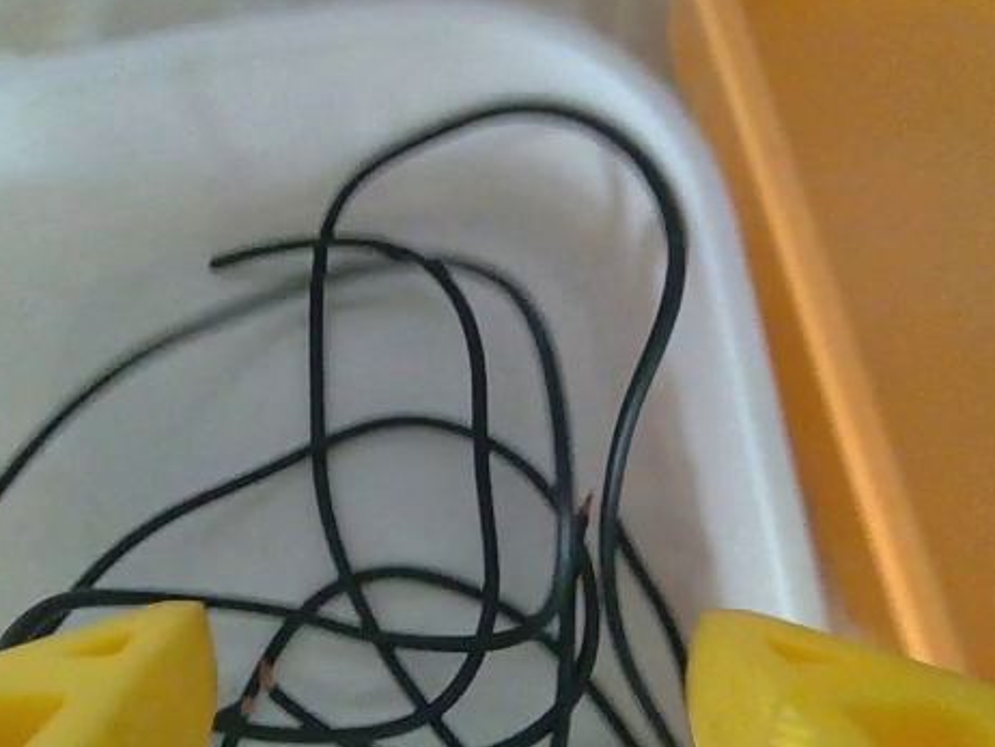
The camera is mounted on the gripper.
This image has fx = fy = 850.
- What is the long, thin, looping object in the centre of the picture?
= A black cable or wire.
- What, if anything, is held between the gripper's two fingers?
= Nothing appears to be gripped.
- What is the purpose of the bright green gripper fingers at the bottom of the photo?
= The gripper fingers are yellow, not green; their purpose is not shown.
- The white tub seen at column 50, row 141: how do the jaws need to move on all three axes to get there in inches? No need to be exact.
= left: 3, up: 1, forward: 3
